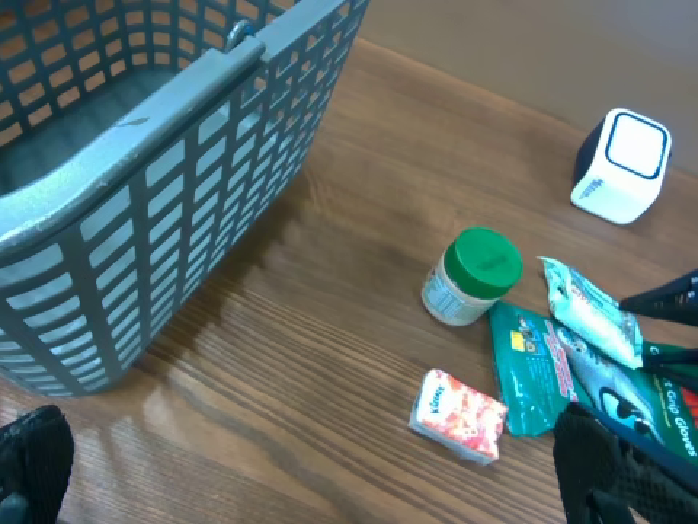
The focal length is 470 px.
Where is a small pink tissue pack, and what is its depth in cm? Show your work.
Pixel: (460, 417)
Opposite edges: (417, 395), (497, 439)
Apparent size = sqrt((497 - 417)**2 + (439 - 395)**2) = 91 px
Physical size ~ 7.3 cm
Distance from the camera = focal length * physical size / apparent size = 470 * 7.3 / 91 = 37.7 cm
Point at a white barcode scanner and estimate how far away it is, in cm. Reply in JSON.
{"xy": [623, 163], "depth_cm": 57.9}
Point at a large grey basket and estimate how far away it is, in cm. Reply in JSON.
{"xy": [111, 159], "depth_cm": 14.9}
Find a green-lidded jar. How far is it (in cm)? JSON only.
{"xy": [473, 274], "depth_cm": 40.9}
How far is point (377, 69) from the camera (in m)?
0.698
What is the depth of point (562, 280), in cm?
49.1
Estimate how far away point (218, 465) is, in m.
0.362
